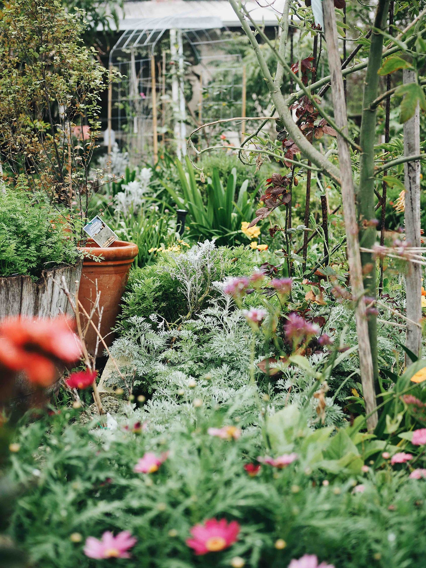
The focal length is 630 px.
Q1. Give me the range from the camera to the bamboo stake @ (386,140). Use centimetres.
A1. 201

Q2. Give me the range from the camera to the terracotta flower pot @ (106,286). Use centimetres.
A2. 221

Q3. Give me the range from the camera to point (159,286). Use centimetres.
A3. 218

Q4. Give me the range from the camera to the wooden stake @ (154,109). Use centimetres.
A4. 484

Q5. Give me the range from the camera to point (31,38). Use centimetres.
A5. 227

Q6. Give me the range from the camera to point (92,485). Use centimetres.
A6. 131

